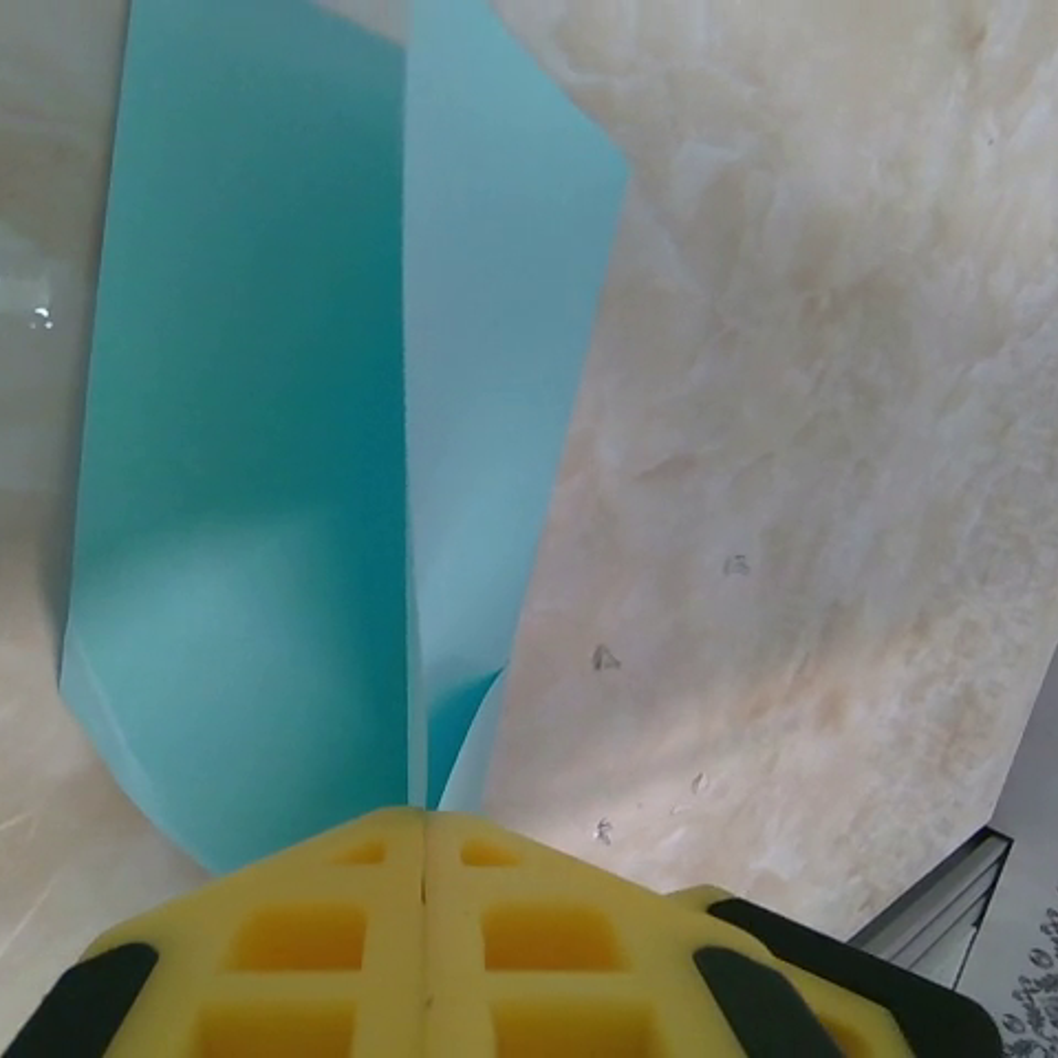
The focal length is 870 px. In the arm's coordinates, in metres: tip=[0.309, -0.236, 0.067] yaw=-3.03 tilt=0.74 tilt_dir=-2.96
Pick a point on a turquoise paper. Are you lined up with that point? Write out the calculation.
Turquoise paper: pixel (360, 232)
Spot straight below the gripper: (194, 666)
Offset right in the image ~ 0.033 m
Offset up in the image ~ 0.060 m
Image right, in the arm's axes = (cos(yaw), sin(yaw)) = (cos(-3.03), sin(-3.03)) = (-0.994, -0.111)
Image up, in the arm's axes = (-sin(yaw), cos(yaw)) = (0.111, -0.994)
Move = offset right * image right + offset up * image up = 0.033 * (-0.994, -0.111) + 0.060 * (0.111, -0.994) = (-0.026, -0.063) m
New position = tip + move = (0.309, -0.236) + (-0.026, -0.063) = (0.283, -0.299) m
Length of the move = sqrt((-0.026)**2 + (-0.063)**2) = 0.068 m
Lined up (within 0.02 m)? 0.068 >= 0.02, so no
